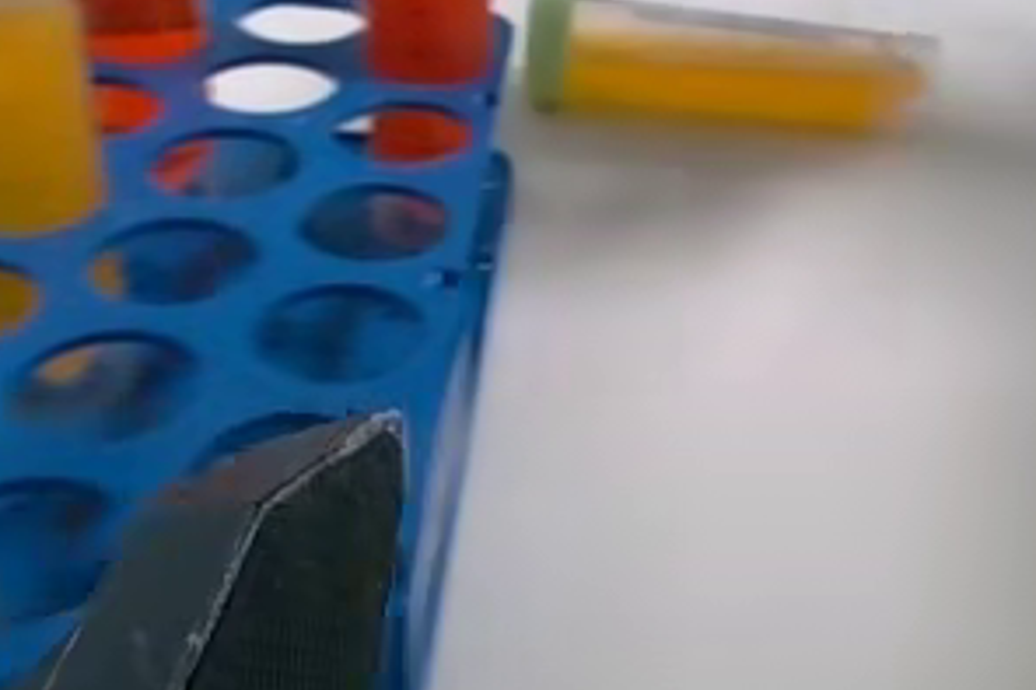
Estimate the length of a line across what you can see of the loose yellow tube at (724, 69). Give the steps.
Actual span ~ 3.1 cm
Endpoints: (716, 126), (733, 15)
Span in the image = sqrt((733 - 716)**2 + (126 - 15)**2) = 112 px
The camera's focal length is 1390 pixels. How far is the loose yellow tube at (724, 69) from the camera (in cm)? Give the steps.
Distance = focal length * actual span / span in the image = 1390 * 3.1 / 112 = 38.5 cm
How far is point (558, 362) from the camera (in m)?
0.297
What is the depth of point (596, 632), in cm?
23.6
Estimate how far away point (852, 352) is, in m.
0.308
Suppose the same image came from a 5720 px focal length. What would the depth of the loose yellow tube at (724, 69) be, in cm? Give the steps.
Distance = focal length * actual span / span in the image = 5720 * 3.1 / 112 = 158.3 cm
